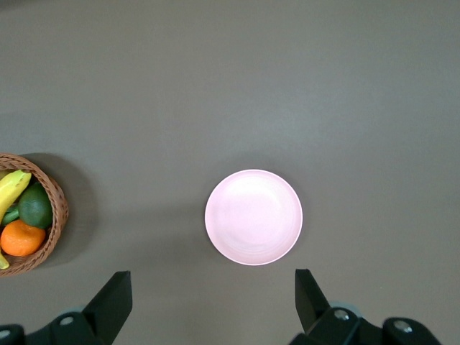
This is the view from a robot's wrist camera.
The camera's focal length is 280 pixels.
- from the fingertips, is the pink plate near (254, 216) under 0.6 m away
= Yes.
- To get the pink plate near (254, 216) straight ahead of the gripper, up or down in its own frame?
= Down.
